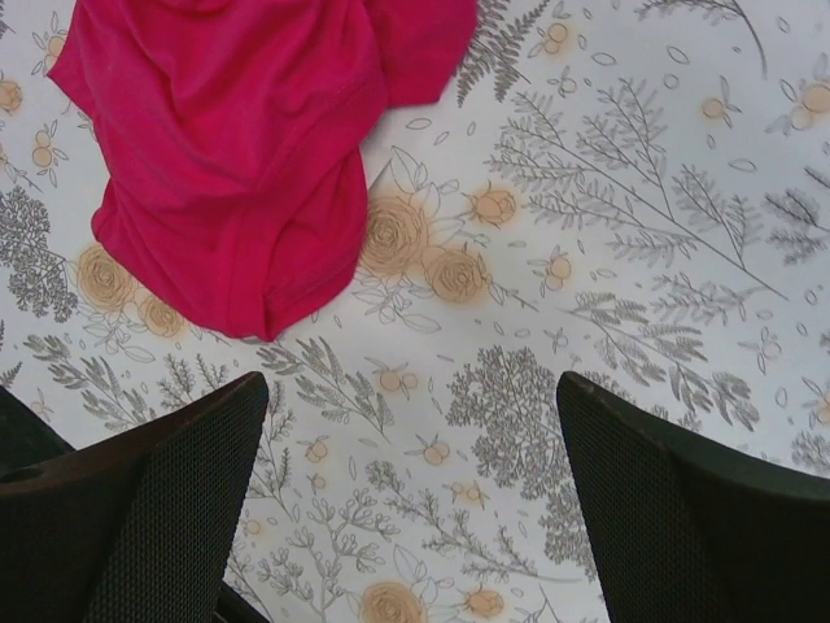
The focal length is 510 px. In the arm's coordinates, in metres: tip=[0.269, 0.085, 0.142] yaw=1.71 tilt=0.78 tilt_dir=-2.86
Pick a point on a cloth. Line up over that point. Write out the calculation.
Cloth: pixel (231, 110)
Where the gripper would land: (446, 331)
Offset right in the image ≈ -0.093 m
Offset up in the image ≈ 0.103 m
Image right, in the arm's axes = (cos(yaw), sin(yaw)) = (cos(1.71), sin(1.71)) = (-0.139, 0.990)
Image up, in the arm's axes = (-sin(yaw), cos(yaw)) = (-0.990, -0.139)
Move = offset right * image right + offset up * image up = -0.093 * (-0.139, 0.990) + 0.103 * (-0.990, -0.139) = (-0.089, -0.106) m
Target = tip + move = (0.269, 0.085) + (-0.089, -0.106) = (0.180, -0.021) m
Length of the move = sqrt((-0.089)^2 + (-0.106)^2) = 0.138 m
Lined up to begin with (within 0.02 m)? 0.138 >= 0.02, so no
